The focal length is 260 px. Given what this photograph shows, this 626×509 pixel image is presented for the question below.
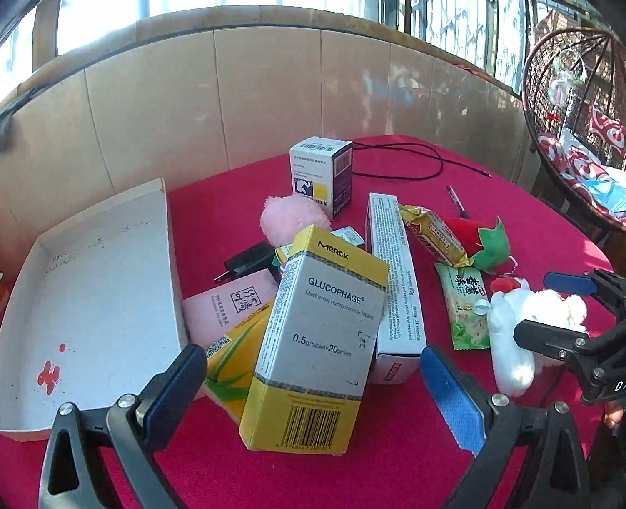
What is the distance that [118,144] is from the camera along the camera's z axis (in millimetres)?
267

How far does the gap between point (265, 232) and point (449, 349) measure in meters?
0.184

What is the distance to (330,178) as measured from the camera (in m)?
0.249

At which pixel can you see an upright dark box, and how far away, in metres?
[320,176], 0.252 metres

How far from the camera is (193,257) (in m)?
0.243

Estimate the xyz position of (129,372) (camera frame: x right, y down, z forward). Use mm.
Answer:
(-142, 88, 145)

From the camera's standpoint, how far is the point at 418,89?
1.803 ft

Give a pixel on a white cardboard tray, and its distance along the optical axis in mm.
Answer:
[100,280], 214 mm

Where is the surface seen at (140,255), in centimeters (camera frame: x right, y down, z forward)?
(-19.5, -0.2, 24.3)

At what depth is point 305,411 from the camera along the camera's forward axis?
0.103 m

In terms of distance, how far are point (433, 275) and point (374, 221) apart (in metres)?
0.078

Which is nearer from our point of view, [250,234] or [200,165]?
[250,234]

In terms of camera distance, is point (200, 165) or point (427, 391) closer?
point (427, 391)

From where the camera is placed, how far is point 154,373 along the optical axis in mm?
148

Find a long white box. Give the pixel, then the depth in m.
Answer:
(395, 288), 0.157 m

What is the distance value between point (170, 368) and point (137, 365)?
11.4 centimetres

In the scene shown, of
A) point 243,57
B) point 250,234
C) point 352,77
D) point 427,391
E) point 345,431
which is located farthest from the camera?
point 352,77

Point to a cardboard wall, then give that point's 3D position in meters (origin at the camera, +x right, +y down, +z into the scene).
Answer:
(233, 92), at (-0.125, -0.258, 0.335)

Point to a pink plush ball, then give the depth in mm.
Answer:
(293,217), 219 mm

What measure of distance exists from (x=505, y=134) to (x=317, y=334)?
1704 mm

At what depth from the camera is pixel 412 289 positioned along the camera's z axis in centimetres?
15.6

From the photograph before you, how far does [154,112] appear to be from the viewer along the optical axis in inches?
10.98
